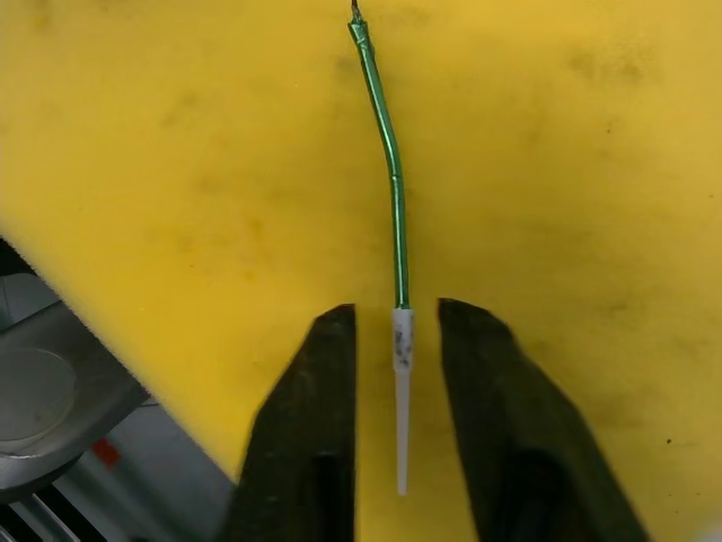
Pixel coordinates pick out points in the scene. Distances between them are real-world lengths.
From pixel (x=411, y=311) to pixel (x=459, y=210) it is 0.03 m.
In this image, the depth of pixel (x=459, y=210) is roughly 0.10 m.
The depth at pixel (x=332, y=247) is 0.11 m.
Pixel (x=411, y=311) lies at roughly 0.10 m from the camera.
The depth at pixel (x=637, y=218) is 0.10 m.
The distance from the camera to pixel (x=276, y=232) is 0.11 m.
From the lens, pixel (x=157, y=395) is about 0.11 m away.
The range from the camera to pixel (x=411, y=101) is 0.10 m.
